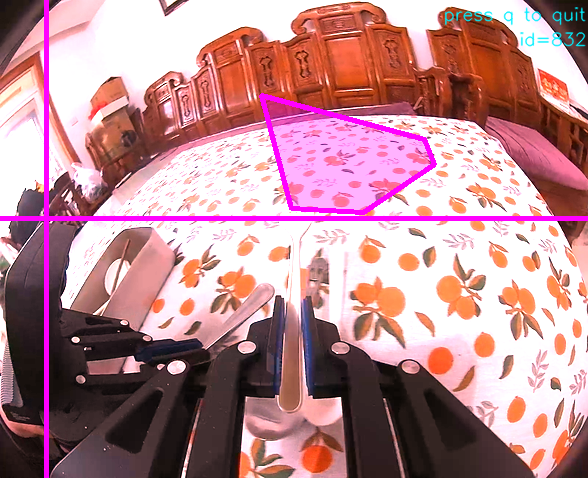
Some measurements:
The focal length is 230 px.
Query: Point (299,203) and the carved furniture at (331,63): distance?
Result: Going straight from point (299,203) to the carved furniture at (331,63) covers 1105 mm.
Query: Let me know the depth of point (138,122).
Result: Point (138,122) is at a depth of 1520 mm.
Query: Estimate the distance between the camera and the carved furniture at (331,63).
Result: In camera coordinates, the carved furniture at (331,63) has a depth of 881 mm.
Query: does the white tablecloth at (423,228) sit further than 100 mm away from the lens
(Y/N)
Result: Y
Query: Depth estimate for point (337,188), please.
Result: From the lens, point (337,188) is about 294 mm away.
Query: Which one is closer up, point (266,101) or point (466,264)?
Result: Looking at point (266,101) and point (466,264), what sits nearer the lens is point (466,264).
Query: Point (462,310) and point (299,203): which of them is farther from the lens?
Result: In this photo, of point (462,310) and point (299,203), the more distant one is point (299,203).
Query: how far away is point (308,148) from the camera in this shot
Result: From where the picture was taken, point (308,148) is about 414 mm away.
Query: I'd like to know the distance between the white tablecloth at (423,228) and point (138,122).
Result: As the crow flies, the white tablecloth at (423,228) to point (138,122) is 2366 mm.
